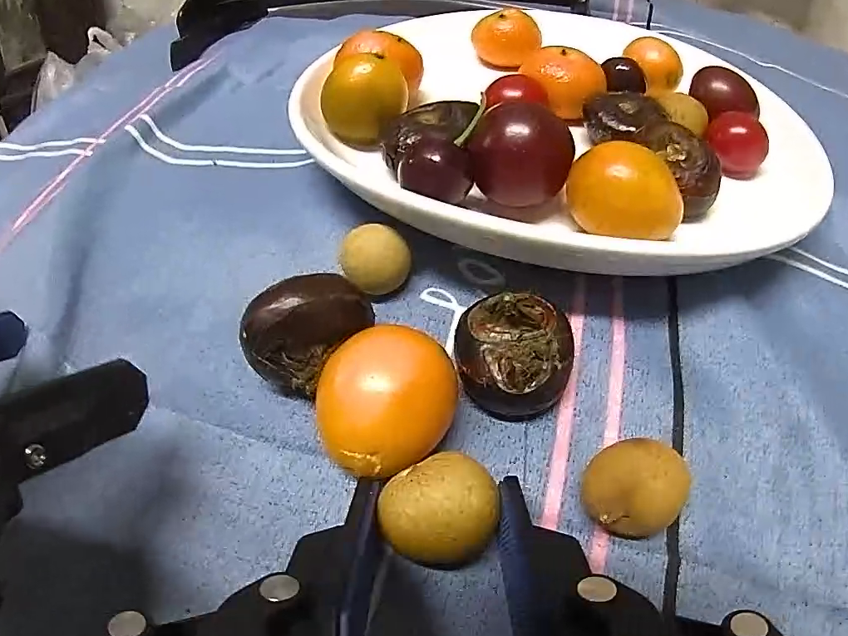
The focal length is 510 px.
How wide do my fingers need to spread to hold the orange fruit @ 387,391? Use centimeters. 3.4 centimeters
From the orange fruit @ 387,391, how far is the dark brown fruit @ 295,324? Use centimeters. 3.4 centimeters
Which is closer to where the photo was taken from, the orange fruit @ 387,391 or the white oval plate? the orange fruit
